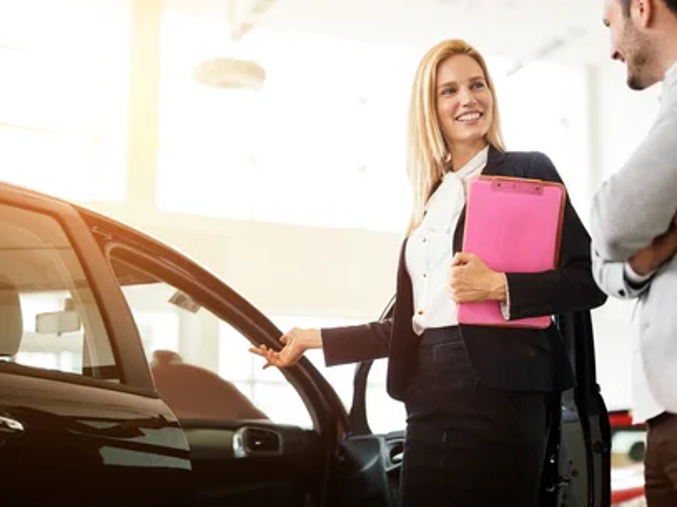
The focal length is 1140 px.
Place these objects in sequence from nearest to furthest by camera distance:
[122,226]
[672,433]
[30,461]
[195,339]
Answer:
[672,433] → [30,461] → [122,226] → [195,339]

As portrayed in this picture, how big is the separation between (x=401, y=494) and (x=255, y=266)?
1119cm

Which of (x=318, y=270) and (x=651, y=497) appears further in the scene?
(x=318, y=270)

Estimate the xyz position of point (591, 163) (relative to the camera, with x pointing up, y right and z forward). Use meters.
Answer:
(1.13, 3.19, 14.30)

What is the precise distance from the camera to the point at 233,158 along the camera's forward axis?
13.1 metres

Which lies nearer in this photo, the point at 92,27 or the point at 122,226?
the point at 122,226

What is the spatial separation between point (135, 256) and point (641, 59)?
3.57 ft

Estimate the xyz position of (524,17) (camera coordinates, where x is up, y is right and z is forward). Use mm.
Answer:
(2577, 2032, 12376)

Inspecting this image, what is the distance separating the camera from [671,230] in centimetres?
132

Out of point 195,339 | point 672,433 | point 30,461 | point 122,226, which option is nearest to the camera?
point 672,433

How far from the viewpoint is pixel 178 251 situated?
2.25m

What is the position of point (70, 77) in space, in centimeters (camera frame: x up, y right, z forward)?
(188, -286, 1225)

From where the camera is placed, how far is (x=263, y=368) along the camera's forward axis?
2.20 meters

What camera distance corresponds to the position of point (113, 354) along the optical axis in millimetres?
1937

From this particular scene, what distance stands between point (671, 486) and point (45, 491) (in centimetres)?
86

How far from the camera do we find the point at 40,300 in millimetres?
1916

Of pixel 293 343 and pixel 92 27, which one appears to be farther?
pixel 92 27

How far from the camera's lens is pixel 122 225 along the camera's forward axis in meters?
2.13

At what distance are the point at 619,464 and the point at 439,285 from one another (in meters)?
2.99

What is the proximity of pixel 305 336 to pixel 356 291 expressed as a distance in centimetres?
1149

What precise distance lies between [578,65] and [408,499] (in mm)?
13063

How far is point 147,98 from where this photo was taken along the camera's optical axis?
1244 cm

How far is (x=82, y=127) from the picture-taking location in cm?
1231
